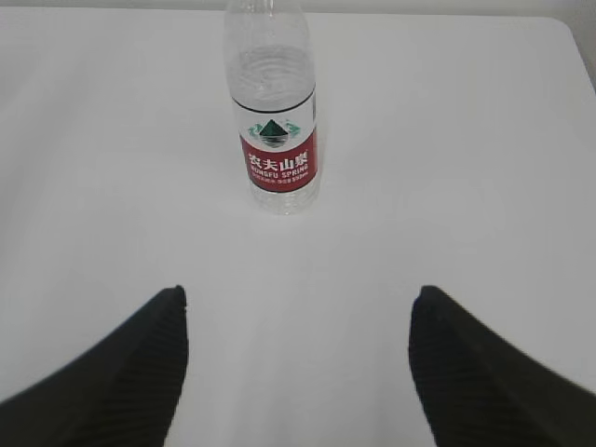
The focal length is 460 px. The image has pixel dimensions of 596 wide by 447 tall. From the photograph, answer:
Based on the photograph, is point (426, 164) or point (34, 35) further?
point (34, 35)

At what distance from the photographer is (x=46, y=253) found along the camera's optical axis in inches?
15.96

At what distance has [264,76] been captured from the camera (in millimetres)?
305

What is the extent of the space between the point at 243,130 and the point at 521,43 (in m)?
0.395

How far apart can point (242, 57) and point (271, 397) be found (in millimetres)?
233

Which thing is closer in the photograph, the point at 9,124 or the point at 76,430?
the point at 76,430

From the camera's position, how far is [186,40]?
595mm

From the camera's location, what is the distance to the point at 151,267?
15.36 inches

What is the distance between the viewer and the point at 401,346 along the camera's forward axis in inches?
13.28

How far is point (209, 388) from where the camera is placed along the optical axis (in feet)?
1.074

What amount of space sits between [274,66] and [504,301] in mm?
246

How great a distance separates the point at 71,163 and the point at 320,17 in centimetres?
36.4

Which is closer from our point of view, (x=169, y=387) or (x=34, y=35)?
(x=169, y=387)

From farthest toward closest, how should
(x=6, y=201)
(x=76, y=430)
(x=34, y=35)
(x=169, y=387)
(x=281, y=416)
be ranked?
(x=34, y=35) → (x=6, y=201) → (x=281, y=416) → (x=169, y=387) → (x=76, y=430)

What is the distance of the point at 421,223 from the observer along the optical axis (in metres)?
0.403

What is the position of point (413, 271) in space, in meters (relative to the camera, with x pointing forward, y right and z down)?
(0.375, 0.093, 0.053)

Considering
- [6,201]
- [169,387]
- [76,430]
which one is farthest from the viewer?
[6,201]

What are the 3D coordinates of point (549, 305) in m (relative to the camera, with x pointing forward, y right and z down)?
(0.350, 0.190, 0.075)

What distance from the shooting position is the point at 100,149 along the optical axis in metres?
0.482

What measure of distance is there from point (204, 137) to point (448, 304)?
417mm

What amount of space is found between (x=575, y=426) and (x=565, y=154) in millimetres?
443

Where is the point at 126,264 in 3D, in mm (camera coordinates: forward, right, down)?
(394, -149, 49)

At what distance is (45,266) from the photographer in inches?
15.61
